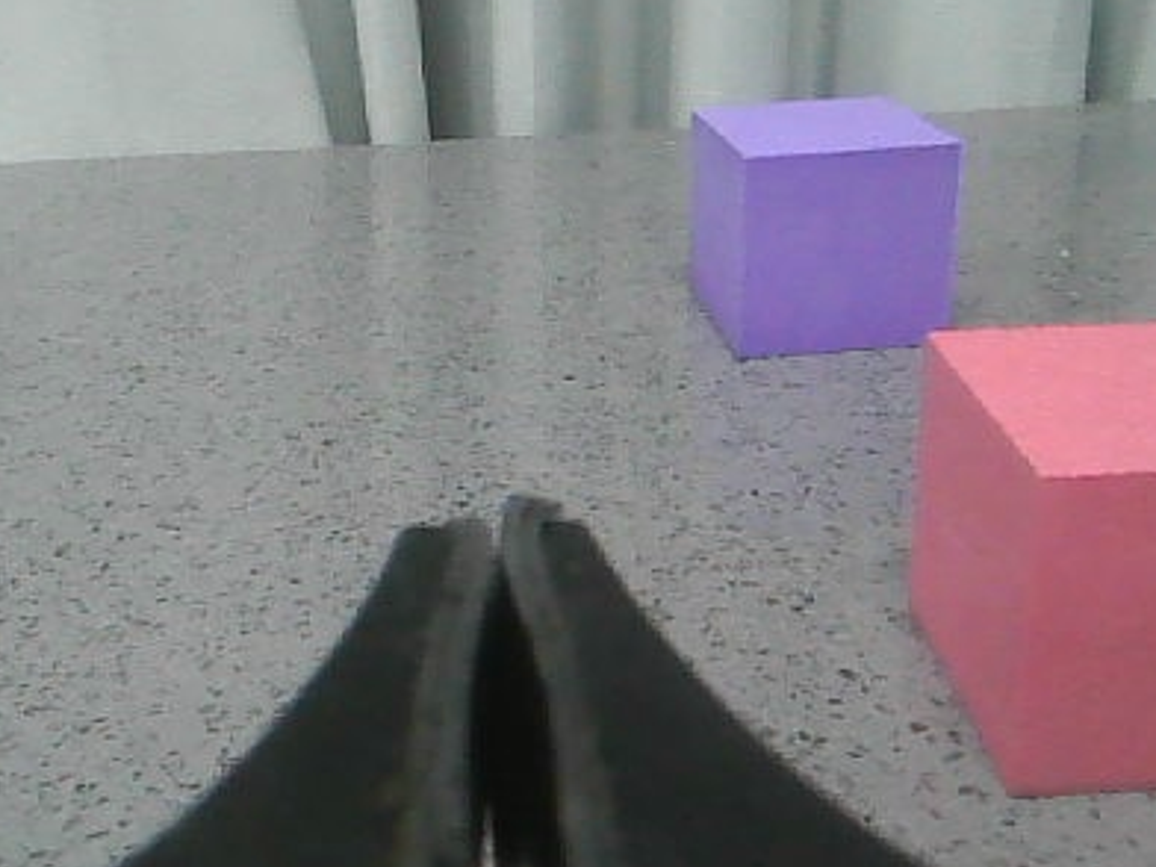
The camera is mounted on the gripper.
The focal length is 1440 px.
Input: Can I get the width of the purple cube near <824, 202>?
(A) 7.8 cm
(B) 2.1 cm
(C) 5.0 cm
(D) 3.2 cm
Output: (A) 7.8 cm
